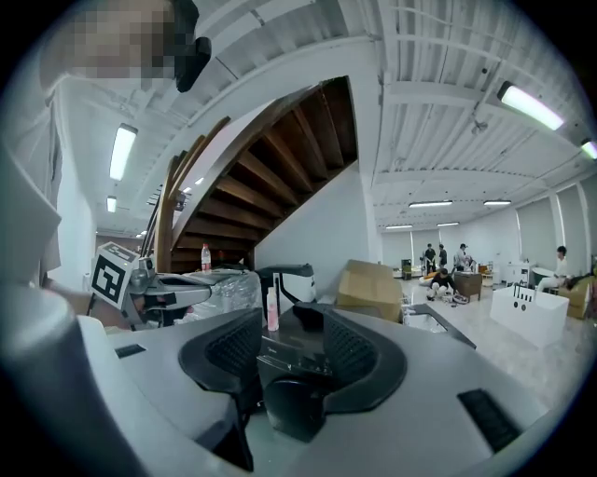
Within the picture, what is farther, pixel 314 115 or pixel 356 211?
pixel 356 211

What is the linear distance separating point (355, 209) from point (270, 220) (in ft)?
3.946

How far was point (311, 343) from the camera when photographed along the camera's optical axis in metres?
0.507

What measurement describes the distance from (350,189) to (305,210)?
0.669 m

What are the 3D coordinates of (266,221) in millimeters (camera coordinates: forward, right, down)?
(1941, -438, -234)

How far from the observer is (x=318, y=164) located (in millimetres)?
1436

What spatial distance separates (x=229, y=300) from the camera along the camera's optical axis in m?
0.790

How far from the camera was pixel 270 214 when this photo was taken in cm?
183.6

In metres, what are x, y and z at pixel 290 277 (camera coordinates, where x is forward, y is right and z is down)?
(1.451, -0.072, 0.418)

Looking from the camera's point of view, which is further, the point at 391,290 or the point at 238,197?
the point at 238,197

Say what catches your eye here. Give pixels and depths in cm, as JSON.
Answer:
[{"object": "machine", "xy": [291, 364], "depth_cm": 46.6}]

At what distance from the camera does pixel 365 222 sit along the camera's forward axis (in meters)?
1.681

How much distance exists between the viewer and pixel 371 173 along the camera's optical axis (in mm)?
1753

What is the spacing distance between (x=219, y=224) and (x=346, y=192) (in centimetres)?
163.1

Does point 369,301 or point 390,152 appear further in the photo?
point 390,152

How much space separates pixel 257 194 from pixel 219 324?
150.5 cm

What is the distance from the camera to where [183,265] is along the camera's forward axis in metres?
1.403

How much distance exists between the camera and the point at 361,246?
5.541ft
